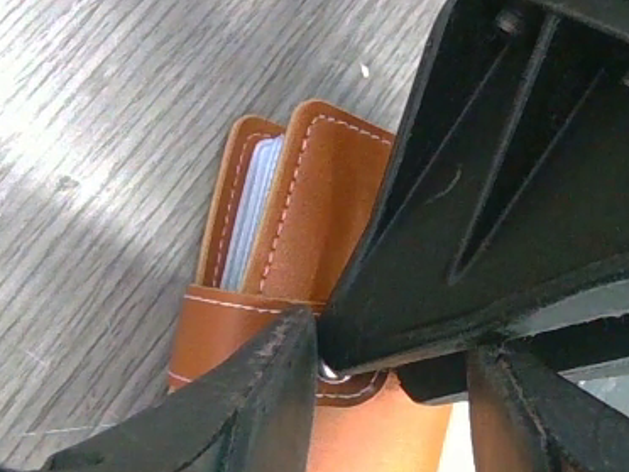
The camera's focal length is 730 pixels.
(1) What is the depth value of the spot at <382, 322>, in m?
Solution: 0.134 m.
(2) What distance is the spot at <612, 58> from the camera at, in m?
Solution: 0.104 m.
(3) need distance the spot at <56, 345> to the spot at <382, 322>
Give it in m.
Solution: 0.068 m.
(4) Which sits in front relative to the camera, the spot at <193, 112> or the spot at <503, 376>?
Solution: The spot at <503, 376>.
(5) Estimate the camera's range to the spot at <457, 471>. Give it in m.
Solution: 0.221 m.
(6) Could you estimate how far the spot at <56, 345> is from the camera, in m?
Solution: 0.155 m.
